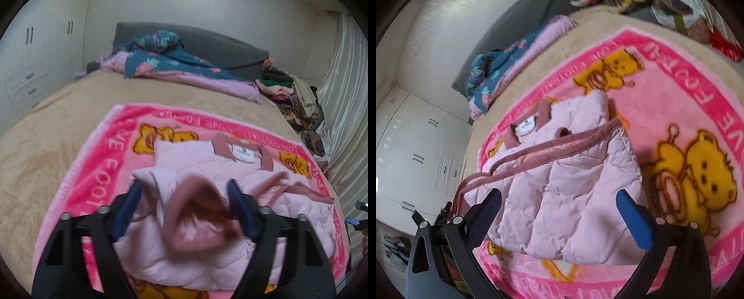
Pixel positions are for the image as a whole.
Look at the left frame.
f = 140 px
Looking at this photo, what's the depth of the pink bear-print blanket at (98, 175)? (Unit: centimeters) approx. 30.1 cm
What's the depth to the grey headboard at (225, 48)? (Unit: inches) approx. 58.1 in
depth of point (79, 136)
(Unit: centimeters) approx. 41.1 cm
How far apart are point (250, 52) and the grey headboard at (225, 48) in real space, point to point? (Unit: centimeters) approx. 36.8 cm
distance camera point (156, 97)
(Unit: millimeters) approx. 772 mm
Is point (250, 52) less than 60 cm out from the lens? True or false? false
